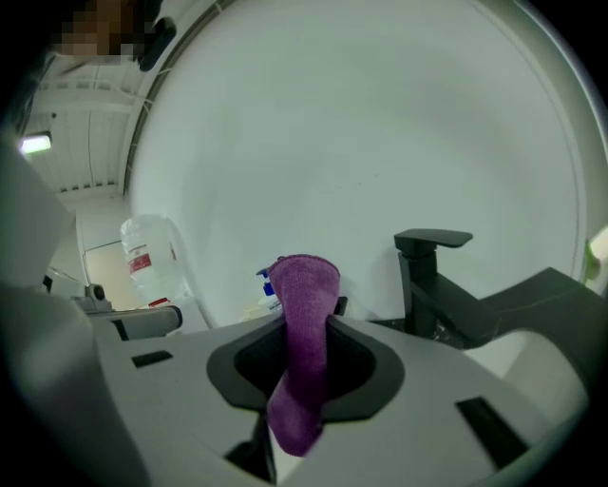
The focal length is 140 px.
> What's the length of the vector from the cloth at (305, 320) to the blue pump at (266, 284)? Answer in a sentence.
distance from the cloth at (305, 320) to the blue pump at (266, 284) is roughly 232 millimeters
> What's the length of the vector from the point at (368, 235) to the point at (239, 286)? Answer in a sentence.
distance from the point at (368, 235) to the point at (239, 286) is roughly 398 millimeters
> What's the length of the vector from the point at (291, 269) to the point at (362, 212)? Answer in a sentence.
distance from the point at (291, 269) to the point at (362, 212) is roughly 190 millimeters
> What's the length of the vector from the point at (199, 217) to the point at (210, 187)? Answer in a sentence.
distance from the point at (199, 217) to the point at (210, 187) is roughly 129 millimeters
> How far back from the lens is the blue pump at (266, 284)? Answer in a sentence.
In this image, the depth of the blue pump at (266, 284) is roughly 296 millimeters.
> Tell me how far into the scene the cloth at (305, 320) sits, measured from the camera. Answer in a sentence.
The camera sees the cloth at (305, 320) at a depth of 84 millimeters.
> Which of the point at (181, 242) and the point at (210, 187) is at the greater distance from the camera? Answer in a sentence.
Checking the point at (181, 242) against the point at (210, 187), the farther from the camera turns out to be the point at (181, 242).
